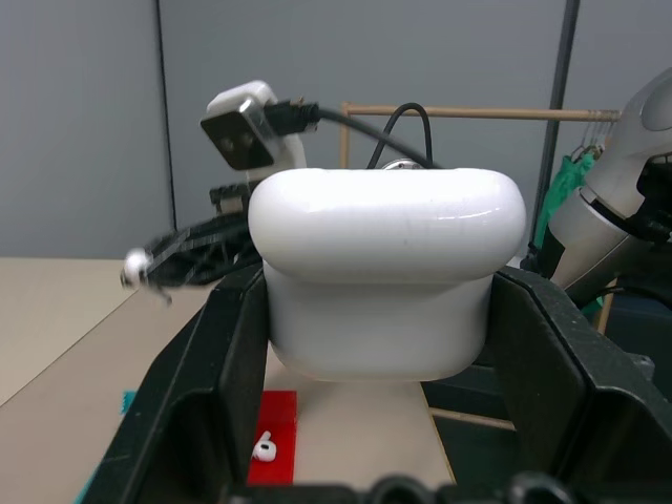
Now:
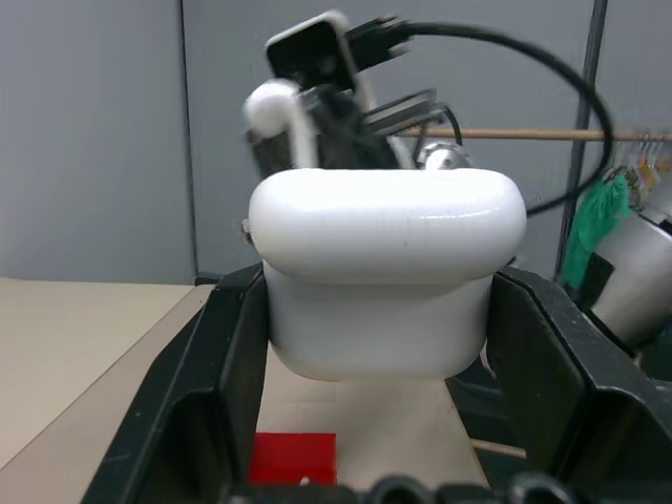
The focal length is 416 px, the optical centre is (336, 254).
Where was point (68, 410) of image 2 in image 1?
[47, 370]
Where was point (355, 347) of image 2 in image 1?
moved
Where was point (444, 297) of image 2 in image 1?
moved
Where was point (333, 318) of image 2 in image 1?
moved
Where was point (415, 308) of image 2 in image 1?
moved
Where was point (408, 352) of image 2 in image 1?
moved
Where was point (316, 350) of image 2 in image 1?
moved
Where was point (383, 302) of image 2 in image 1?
moved
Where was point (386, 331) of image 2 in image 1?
moved
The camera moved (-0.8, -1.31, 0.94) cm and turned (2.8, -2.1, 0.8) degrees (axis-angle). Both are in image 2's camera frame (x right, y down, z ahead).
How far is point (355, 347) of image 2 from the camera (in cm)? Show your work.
Match in image 1: it moved, so can't triangulate
Estimated depth ≈ 8.8 cm
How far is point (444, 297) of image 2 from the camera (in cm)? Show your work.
Match in image 1: it moved, so can't triangulate
Estimated depth ≈ 8.4 cm
